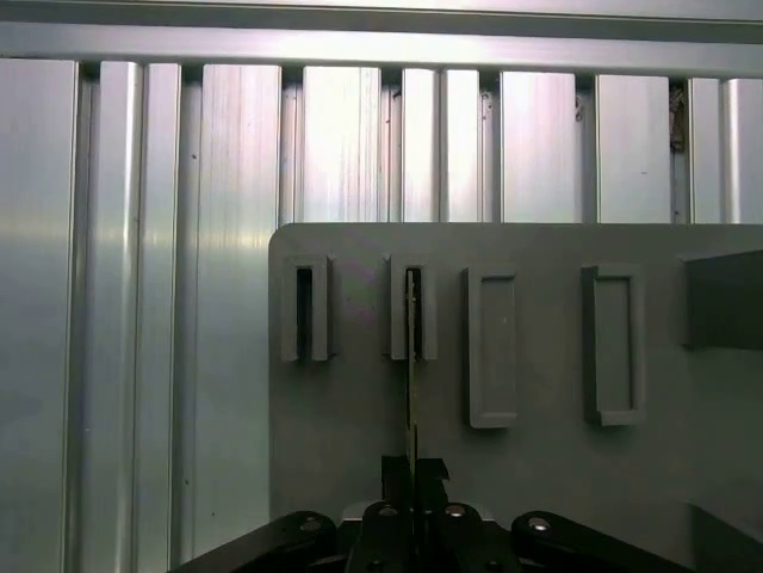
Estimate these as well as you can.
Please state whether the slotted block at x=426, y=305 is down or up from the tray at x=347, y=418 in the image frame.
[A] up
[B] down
A
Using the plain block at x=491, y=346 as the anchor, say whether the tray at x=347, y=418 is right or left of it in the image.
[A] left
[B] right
A
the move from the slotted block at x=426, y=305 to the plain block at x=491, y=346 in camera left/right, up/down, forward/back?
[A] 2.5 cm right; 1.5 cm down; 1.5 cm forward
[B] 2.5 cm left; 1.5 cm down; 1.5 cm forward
A
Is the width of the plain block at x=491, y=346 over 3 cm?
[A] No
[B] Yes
A
